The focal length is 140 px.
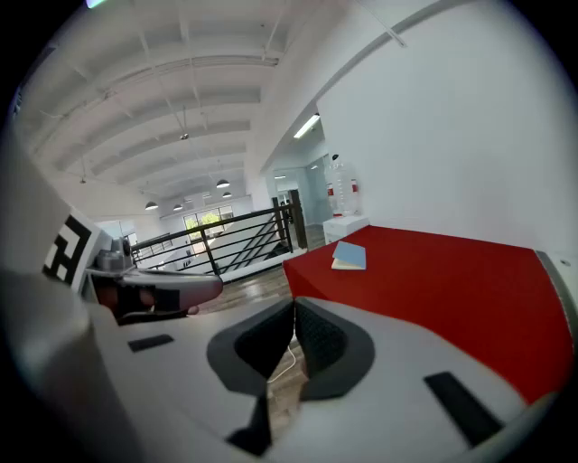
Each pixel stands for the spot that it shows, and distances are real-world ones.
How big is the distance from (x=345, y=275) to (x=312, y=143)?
16.516 feet

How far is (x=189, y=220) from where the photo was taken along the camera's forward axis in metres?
5.667

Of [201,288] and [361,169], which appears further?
[361,169]

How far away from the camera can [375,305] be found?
1.100 ft

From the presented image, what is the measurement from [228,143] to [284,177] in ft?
8.217

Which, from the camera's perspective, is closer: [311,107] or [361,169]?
[361,169]

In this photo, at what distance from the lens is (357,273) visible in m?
0.508

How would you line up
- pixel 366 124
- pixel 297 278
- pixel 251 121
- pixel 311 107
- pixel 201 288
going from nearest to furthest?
pixel 201 288 < pixel 297 278 < pixel 366 124 < pixel 311 107 < pixel 251 121

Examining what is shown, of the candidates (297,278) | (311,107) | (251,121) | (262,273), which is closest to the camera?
(297,278)

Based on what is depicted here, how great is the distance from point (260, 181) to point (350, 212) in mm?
4387

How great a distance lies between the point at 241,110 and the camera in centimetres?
293.7

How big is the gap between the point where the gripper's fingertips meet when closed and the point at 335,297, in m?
0.380

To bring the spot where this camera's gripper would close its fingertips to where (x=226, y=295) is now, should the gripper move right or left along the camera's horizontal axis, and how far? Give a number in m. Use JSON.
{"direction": "left", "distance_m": 1.018}

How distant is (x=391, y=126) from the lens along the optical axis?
0.649 meters

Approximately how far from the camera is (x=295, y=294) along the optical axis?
74.7 cm

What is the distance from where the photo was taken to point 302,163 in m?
5.085

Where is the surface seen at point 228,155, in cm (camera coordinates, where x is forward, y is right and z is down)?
(507.4, -264.6, -318.1)

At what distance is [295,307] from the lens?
0.314ft

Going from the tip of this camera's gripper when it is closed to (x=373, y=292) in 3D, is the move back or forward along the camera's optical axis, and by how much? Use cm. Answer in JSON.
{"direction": "forward", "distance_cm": 27.9}

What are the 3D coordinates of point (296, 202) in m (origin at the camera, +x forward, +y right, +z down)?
(2.513, 0.118, -0.539)

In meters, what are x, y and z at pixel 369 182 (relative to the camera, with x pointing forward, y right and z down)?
(0.961, 0.631, -0.387)

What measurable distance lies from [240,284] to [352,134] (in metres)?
2.557

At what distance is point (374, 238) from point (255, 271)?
216.7 cm

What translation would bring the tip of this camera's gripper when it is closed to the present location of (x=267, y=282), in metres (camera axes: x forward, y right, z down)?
(1.993, -0.357, 0.779)

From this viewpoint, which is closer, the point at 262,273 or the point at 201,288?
the point at 201,288

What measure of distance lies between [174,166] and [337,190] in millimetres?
6425

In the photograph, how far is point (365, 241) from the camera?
78.5 cm
